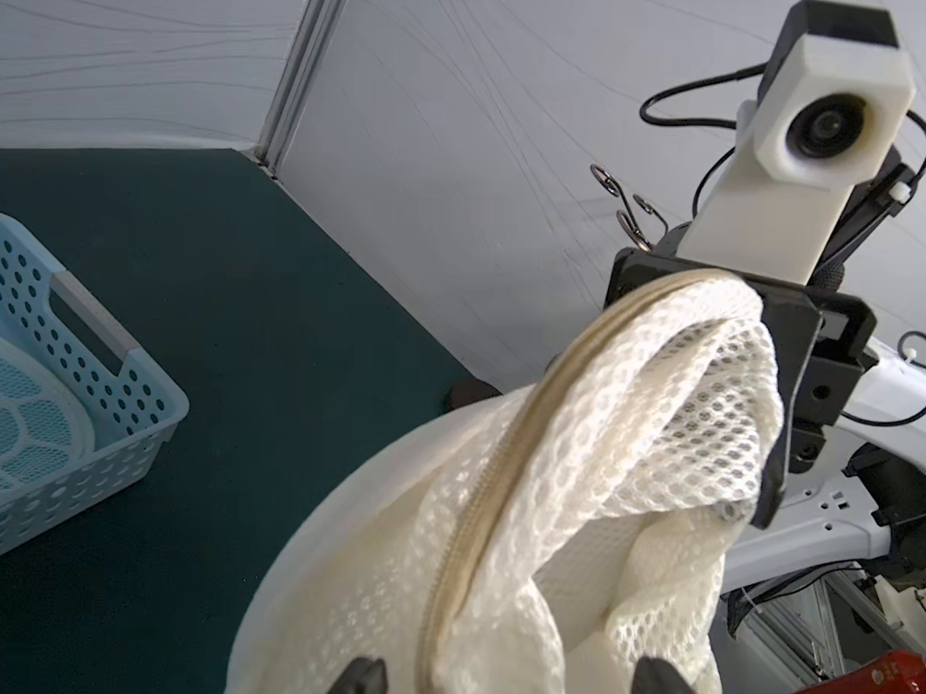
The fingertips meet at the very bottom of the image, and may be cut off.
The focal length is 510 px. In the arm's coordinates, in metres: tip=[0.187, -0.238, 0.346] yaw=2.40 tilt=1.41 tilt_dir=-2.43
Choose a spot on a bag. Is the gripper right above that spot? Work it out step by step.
Bag: pixel (511, 557)
Where the gripper would land: below the image
Error right in the image: about -0.009 m
Error up in the image: about 0.016 m
Image right, in the arm's axes = (cos(yaw), sin(yaw)) = (cos(2.40), sin(2.40)) = (-0.737, 0.675)
Image up, in the arm's axes = (-sin(yaw), cos(yaw)) = (-0.675, -0.737)
Move = error right * image right + error up * image up = -0.009 * (-0.737, 0.675) + 0.016 * (-0.675, -0.737) = (-0.004, -0.018) m
Goal = tip + move = (0.187, -0.238) + (-0.004, -0.018) = (0.183, -0.256) m
Distance to move = sqrt((-0.004)^2 + (-0.018)^2) = 0.018 m
Lined up (within 0.02 m)? 0.018 < 0.02, so yes
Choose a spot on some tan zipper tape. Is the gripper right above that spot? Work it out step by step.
Tan zipper tape: pixel (536, 404)
Where the gripper would land: below the image
Error right in the image: about -0.014 m
Error up in the image: about 0.039 m
Image right, in the arm's axes = (cos(yaw), sin(yaw)) = (cos(2.40), sin(2.40)) = (-0.737, 0.675)
Image up, in the arm's axes = (-sin(yaw), cos(yaw)) = (-0.675, -0.737)
Move = error right * image right + error up * image up = -0.014 * (-0.737, 0.675) + 0.039 * (-0.675, -0.737) = (-0.016, -0.038) m
Goal = tip + move = (0.187, -0.238) + (-0.016, -0.038) = (0.171, -0.276) m
Distance to move = sqrt((-0.016)^2 + (-0.038)^2) = 0.041 m
Lined up (within 0.02 m)? 0.041 >= 0.02, so no
